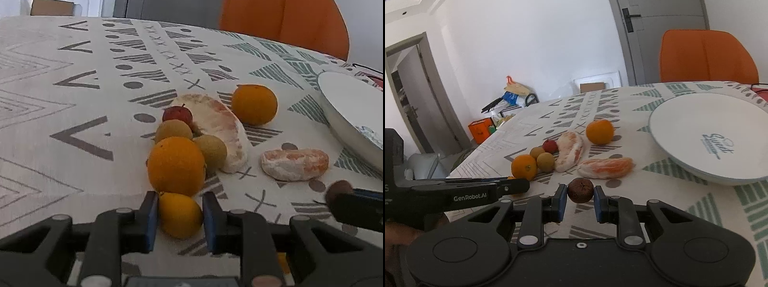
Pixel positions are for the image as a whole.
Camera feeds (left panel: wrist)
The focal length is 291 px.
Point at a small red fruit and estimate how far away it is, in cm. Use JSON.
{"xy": [178, 115], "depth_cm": 21.9}
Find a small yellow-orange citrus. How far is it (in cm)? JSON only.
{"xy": [180, 216], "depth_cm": 12.9}
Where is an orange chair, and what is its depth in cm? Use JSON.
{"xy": [282, 6], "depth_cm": 77.9}
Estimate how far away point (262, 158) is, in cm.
22.1
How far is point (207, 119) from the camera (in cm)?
23.6
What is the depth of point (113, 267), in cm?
6.7
